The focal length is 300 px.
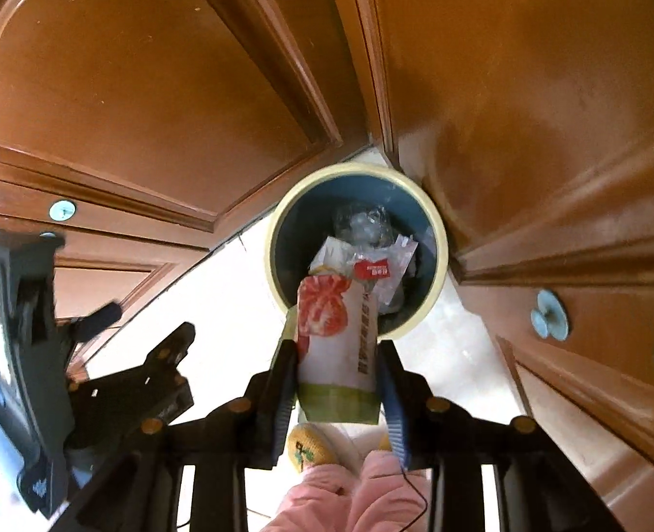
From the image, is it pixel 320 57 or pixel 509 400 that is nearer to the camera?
pixel 320 57

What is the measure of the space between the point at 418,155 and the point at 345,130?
19.2 centimetres

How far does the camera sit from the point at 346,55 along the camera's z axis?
288 mm

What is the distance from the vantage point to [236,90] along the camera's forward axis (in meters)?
0.272

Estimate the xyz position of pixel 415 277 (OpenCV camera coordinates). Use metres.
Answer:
(0.147, 0.018, 0.477)

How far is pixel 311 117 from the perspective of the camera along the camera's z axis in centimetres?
38.5

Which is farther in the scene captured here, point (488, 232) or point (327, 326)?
point (488, 232)

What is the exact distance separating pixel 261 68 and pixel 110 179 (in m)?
0.214

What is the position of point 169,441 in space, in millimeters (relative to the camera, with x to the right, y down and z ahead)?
(-43, 47, 62)

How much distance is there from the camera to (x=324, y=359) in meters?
0.101

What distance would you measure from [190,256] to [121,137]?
36.3cm

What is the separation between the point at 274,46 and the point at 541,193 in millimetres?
271

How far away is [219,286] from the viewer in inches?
26.34

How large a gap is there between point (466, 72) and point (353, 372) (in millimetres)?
162

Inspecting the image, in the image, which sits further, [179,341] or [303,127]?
[303,127]

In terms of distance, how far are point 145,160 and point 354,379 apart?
333 millimetres

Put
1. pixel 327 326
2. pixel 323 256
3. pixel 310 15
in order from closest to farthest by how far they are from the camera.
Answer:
pixel 327 326
pixel 310 15
pixel 323 256

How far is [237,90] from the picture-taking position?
272 millimetres

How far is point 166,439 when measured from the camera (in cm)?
6.2

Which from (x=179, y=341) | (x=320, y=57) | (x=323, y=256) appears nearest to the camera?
(x=179, y=341)

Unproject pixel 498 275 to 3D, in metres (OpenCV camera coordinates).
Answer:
(0.165, 0.008, 0.254)

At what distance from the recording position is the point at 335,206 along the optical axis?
1.531 ft

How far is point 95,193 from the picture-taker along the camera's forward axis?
0.270 metres
